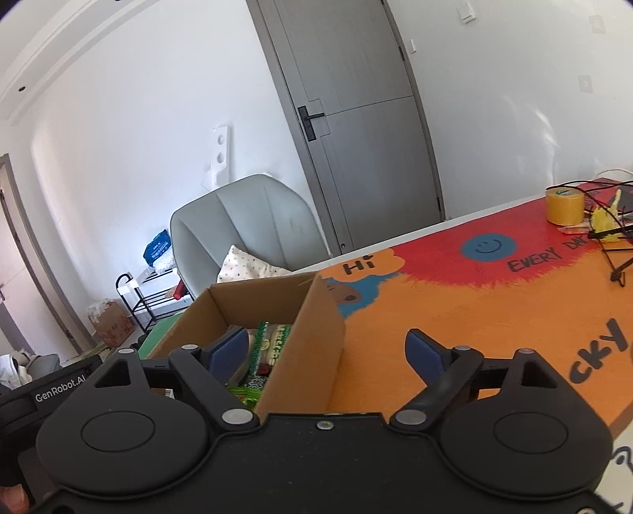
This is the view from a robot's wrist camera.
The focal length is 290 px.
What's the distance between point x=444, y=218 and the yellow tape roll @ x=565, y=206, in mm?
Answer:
1711 mm
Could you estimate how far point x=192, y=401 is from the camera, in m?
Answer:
0.066 m
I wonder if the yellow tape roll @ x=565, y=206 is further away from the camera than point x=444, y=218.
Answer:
no
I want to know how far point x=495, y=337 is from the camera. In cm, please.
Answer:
26.6 cm
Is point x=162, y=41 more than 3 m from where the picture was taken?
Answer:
no
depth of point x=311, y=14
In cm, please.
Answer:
137.8 cm
